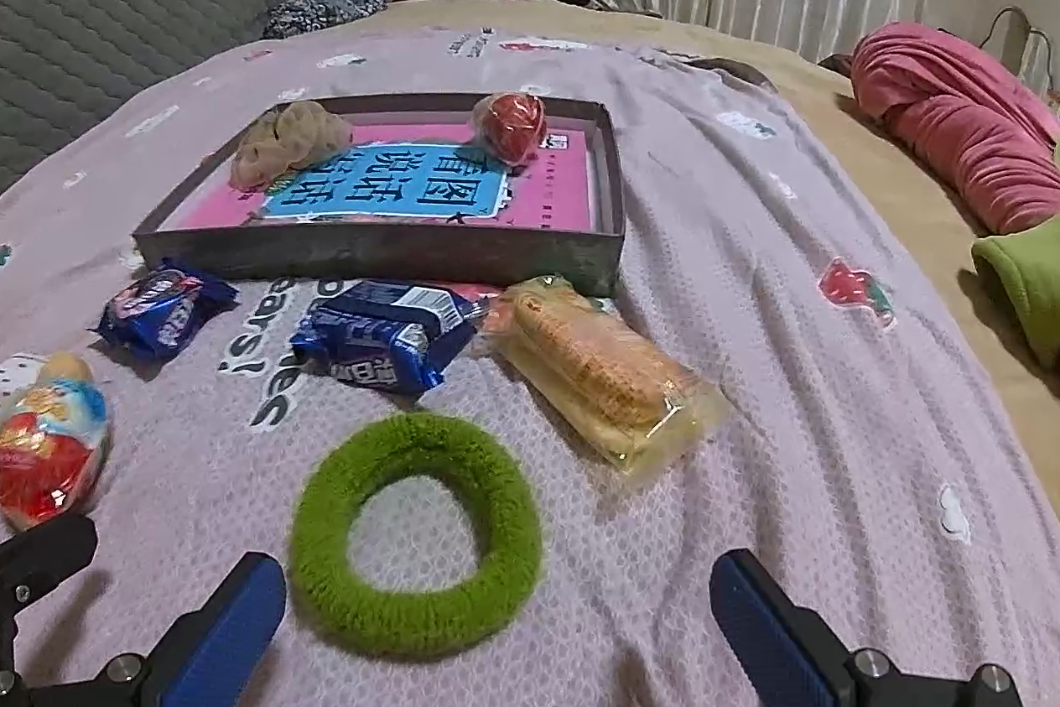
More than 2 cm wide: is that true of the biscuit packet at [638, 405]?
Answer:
yes
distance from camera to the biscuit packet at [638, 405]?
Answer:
17.0 cm, roughly.
